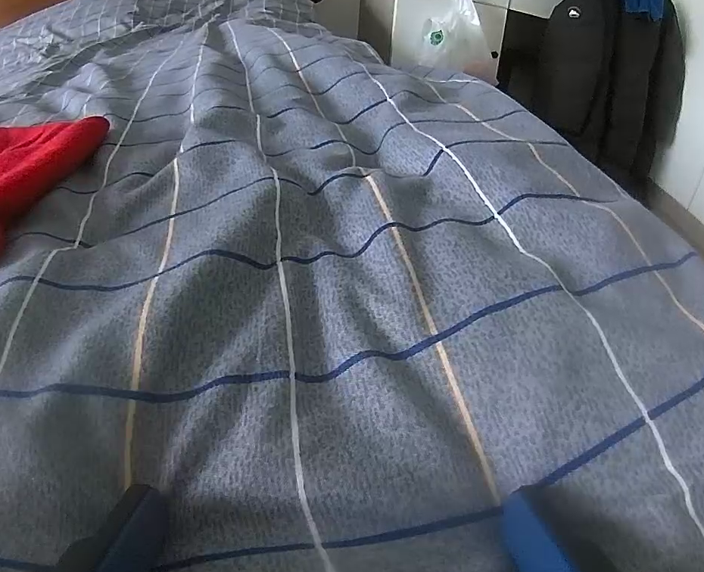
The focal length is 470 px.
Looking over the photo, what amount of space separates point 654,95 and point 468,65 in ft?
2.380

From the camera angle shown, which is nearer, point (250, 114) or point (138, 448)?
point (138, 448)

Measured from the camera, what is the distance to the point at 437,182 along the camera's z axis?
20.8 cm

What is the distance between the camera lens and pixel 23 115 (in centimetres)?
33.7

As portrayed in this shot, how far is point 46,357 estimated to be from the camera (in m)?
0.118

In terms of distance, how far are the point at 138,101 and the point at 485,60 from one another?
1.337 metres

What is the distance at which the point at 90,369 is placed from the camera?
11.7 cm

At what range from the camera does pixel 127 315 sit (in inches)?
5.31

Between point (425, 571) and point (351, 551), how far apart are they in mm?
16

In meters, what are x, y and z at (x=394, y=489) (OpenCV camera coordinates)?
(0.010, 0.046, 0.098)

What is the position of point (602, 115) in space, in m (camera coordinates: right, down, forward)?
(0.833, -0.607, 1.343)

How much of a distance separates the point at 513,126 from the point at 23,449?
0.921ft

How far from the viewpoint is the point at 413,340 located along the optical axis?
13.2 centimetres

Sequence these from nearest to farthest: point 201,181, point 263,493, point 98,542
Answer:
point 98,542, point 263,493, point 201,181

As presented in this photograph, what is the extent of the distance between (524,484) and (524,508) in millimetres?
13

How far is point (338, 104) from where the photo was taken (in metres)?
0.301

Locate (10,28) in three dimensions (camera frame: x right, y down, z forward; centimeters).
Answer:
(-102.9, -87.4, 100.4)

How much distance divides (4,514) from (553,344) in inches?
6.08

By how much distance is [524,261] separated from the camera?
15.8cm

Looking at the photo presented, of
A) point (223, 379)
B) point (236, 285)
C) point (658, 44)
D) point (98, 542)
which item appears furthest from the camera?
point (658, 44)

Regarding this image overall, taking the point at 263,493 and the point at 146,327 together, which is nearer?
the point at 263,493

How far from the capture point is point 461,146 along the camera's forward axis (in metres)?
0.225

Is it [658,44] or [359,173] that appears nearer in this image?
[359,173]
